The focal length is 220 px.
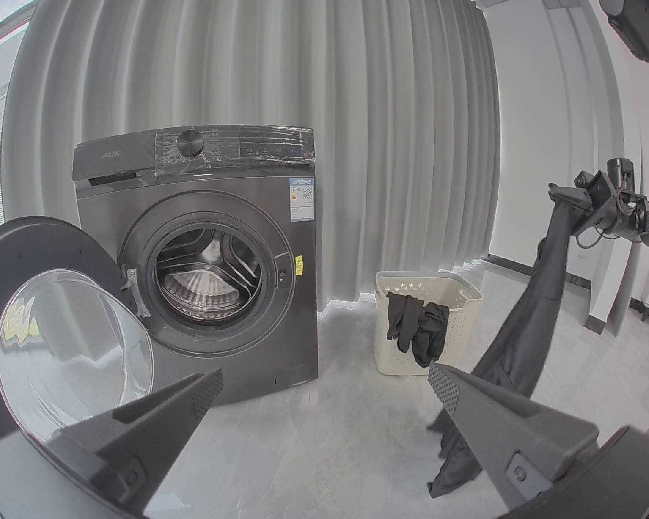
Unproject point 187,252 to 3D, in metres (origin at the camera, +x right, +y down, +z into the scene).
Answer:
(-0.447, -0.024, 0.646)

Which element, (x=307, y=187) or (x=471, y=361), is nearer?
(x=307, y=187)

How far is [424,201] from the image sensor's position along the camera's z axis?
138.8cm

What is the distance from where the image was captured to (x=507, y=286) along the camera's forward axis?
151.1 cm

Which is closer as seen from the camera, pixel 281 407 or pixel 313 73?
pixel 281 407

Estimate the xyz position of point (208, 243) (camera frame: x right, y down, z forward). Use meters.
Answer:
(-0.393, -0.053, 0.690)

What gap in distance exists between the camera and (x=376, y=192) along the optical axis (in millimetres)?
1199

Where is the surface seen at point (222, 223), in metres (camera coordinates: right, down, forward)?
(-0.242, -0.085, 0.488)

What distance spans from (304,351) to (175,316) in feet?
1.36

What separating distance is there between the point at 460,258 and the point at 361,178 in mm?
1385

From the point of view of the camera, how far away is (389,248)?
137.6 centimetres

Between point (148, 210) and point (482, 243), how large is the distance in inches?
104.37

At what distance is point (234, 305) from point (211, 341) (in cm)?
14.3

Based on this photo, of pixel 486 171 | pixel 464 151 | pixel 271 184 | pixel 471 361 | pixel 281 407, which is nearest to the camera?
pixel 271 184

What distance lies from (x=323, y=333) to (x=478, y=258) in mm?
2012

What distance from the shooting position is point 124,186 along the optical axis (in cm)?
35.8

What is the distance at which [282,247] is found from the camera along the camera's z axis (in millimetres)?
568

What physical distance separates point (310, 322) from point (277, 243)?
27.3cm

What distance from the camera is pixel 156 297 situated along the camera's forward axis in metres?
0.47

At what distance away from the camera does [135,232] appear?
0.40 m

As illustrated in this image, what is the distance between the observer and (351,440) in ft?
1.78

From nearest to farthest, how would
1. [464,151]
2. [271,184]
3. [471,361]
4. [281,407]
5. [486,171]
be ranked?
1. [271,184]
2. [281,407]
3. [471,361]
4. [464,151]
5. [486,171]

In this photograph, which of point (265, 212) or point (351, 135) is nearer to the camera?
point (265, 212)
